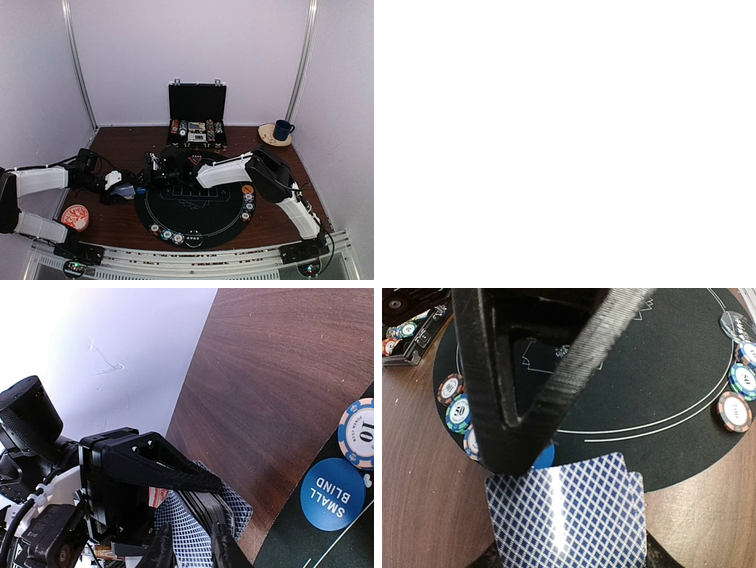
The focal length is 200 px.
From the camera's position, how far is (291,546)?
0.118 m

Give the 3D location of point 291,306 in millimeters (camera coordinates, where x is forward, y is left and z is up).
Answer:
(157, -103, 121)

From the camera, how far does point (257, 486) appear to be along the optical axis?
17.2 cm

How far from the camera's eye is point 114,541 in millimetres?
134

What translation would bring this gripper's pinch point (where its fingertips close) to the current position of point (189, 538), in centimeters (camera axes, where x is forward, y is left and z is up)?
(3.1, 0.2, -2.3)

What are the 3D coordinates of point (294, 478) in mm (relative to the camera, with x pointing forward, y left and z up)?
(137, -82, -41)

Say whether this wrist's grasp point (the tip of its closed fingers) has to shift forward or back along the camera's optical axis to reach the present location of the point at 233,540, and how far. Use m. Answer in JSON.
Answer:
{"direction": "back", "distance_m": 0.020}

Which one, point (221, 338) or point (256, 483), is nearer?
point (256, 483)

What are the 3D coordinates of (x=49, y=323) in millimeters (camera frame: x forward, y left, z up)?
(312, 301, 221)

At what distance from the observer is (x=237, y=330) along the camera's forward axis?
24.4 cm

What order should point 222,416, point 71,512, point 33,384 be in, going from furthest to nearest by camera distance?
point 222,416 → point 33,384 → point 71,512

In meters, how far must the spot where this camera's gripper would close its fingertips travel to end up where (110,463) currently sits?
0.070

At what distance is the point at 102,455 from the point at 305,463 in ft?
0.478

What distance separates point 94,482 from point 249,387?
176 mm

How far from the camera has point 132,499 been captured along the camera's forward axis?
166 mm

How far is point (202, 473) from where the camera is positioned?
0.471 feet

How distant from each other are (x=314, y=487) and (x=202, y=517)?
0.258 ft

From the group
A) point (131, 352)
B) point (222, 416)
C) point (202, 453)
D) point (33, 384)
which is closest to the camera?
point (33, 384)

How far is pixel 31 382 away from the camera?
5.26 inches

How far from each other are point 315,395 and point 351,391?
32 millimetres

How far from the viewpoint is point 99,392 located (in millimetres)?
429

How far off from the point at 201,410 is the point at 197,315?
226 mm

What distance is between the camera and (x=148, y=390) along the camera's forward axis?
1.500 ft

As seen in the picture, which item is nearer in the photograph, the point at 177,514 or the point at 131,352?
the point at 177,514

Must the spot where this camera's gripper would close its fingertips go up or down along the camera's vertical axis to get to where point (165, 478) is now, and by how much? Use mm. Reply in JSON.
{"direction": "up", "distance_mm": 21}

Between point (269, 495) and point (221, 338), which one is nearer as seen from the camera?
point (269, 495)

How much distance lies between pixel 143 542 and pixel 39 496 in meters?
0.088
